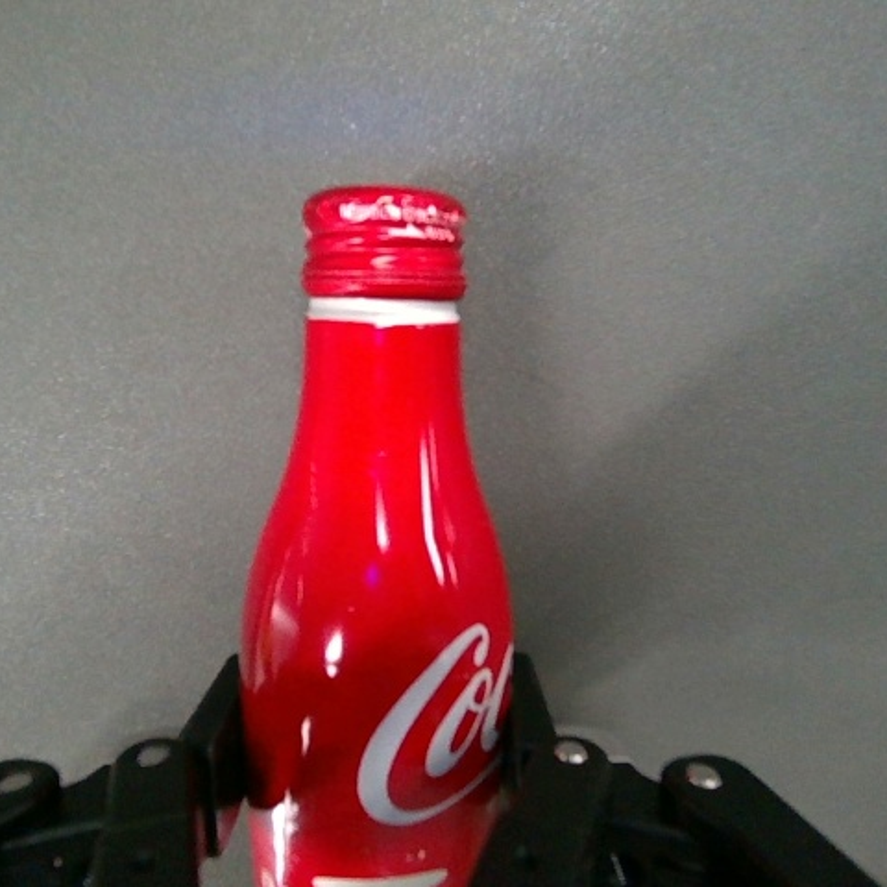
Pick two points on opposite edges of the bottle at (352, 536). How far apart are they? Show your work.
Actual span ≈ 3.8 cm
Opposite edges: (261, 536), (494, 536)
Span in the image = 494 - 261 = 233 px
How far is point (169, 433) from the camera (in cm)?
15.5
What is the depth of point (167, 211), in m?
0.147
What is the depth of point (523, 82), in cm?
14.1
